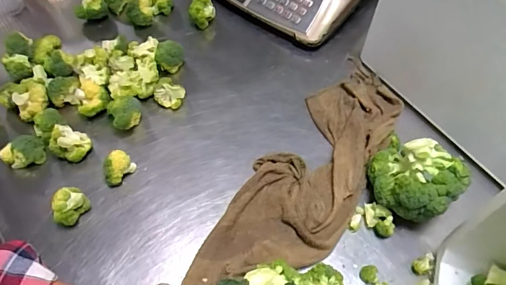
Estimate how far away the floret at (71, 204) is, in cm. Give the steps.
Endpoints: (50, 206), (91, 206)
Actual size ≈ 5.4 cm
Size in the image = 91 − 50 = 41 px
Focal length ≈ 400 px
Depth = focal length × actual size / size in the image = 400 × 5.4 / 41 = 52.7 cm
